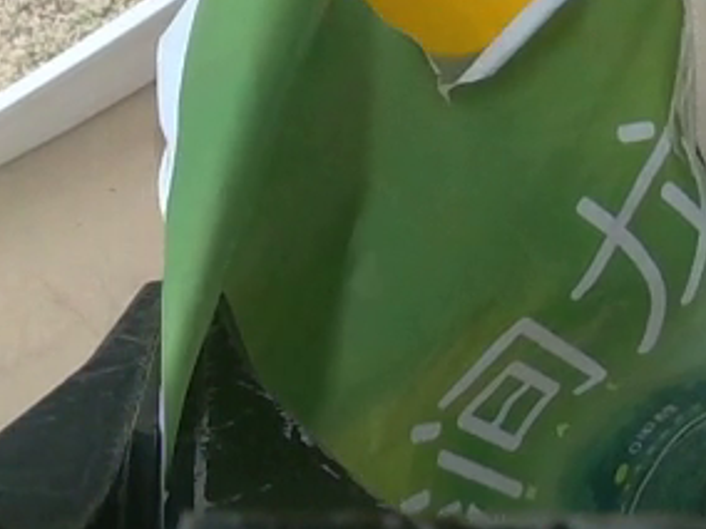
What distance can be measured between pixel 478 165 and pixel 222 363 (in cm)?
6.0

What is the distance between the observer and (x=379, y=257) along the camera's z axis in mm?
142

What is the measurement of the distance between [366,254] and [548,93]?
0.141ft

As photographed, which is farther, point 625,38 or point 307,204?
point 625,38

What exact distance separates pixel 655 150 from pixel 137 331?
0.326ft

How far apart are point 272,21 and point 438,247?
51 millimetres

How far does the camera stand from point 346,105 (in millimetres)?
130

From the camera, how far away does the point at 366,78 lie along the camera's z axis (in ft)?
0.433

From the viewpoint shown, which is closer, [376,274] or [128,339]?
[128,339]

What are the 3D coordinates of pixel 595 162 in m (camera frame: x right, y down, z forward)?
(0.040, -0.017, 0.168)

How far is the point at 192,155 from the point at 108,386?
0.028m

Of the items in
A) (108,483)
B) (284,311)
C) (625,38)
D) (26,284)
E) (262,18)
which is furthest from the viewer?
(26,284)

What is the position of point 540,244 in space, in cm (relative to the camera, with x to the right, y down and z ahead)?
(3.1, -0.4, 16.6)

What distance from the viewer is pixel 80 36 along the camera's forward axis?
18.34 inches

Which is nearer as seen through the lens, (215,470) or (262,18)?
(215,470)

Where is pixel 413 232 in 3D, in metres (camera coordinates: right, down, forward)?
(0.009, -0.005, 0.145)

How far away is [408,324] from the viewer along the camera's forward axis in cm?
14.9

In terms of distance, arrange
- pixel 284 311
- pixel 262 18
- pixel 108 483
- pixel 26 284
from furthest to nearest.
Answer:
1. pixel 26 284
2. pixel 284 311
3. pixel 262 18
4. pixel 108 483

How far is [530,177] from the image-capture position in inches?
6.30

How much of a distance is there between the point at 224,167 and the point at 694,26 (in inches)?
11.55

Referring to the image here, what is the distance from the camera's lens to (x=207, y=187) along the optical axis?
0.107 meters

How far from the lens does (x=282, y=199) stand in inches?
4.87

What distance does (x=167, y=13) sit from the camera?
1.200ft
